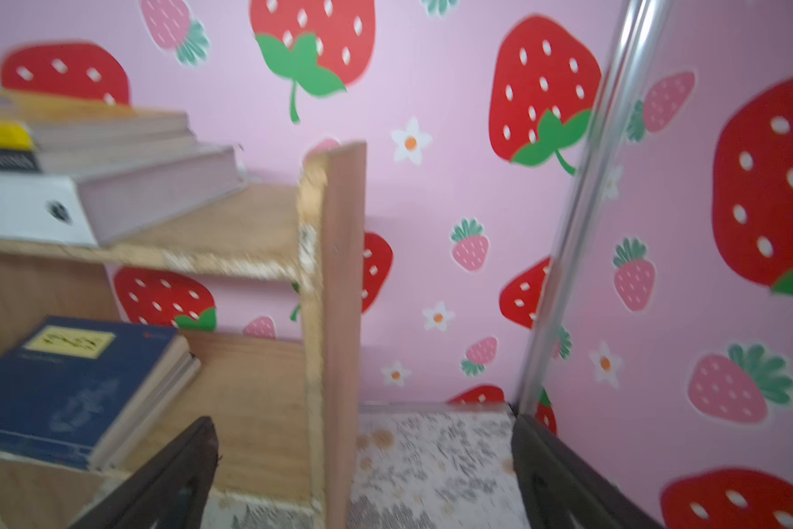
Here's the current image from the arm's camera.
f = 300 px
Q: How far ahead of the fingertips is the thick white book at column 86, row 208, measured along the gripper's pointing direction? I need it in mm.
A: about 115 mm
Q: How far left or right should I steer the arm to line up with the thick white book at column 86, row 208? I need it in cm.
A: left by 16.4 cm
